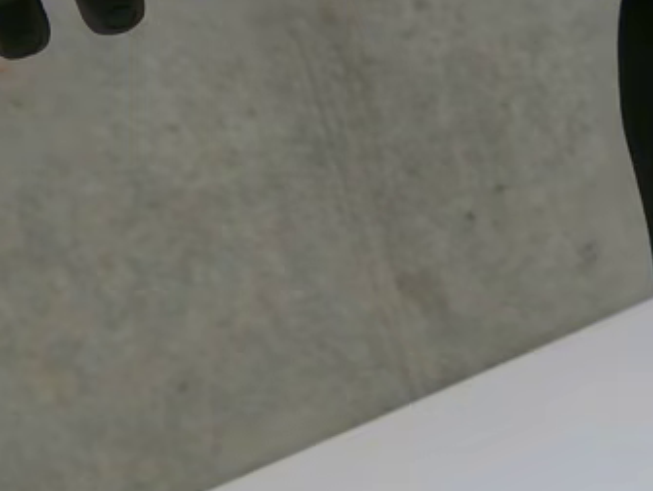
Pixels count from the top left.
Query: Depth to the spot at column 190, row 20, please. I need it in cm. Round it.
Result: About 65 centimeters
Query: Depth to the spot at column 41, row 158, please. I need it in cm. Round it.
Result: About 64 centimeters
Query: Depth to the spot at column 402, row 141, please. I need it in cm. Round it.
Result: About 71 centimeters
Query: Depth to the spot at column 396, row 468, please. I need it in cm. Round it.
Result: About 62 centimeters
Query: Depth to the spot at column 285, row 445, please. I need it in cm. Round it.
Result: About 72 centimeters
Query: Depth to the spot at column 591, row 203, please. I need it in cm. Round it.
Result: About 76 centimeters
